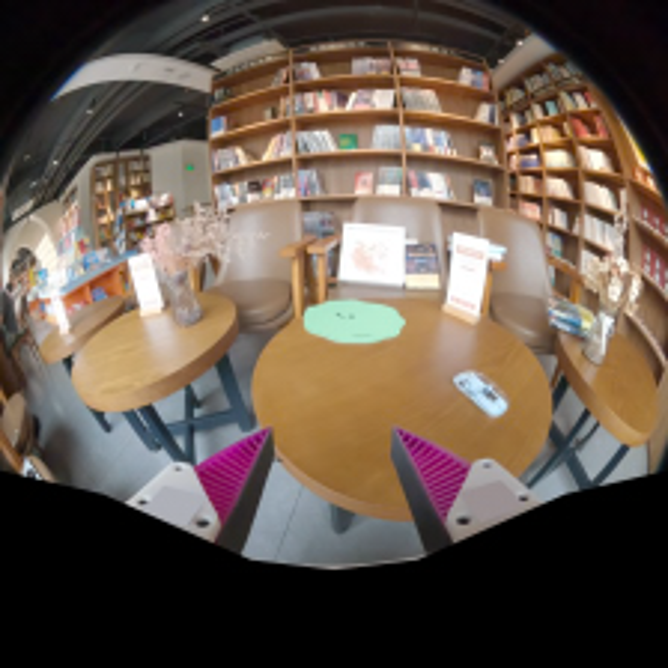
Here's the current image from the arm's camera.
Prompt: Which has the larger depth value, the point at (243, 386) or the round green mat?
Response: The point at (243, 386) lies farther out.

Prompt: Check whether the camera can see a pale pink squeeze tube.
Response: No.

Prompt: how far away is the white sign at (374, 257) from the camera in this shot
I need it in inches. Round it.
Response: I'd estimate 46 inches.

